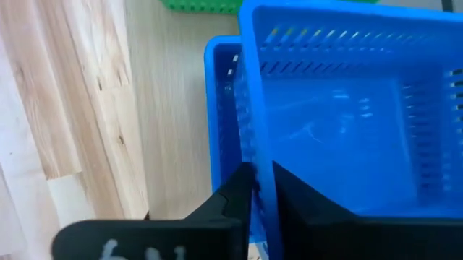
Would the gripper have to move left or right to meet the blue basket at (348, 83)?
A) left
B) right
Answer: B
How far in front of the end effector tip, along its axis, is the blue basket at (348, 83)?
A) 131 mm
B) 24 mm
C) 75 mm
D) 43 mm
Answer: C
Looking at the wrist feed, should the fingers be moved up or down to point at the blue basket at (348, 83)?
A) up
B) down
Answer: A
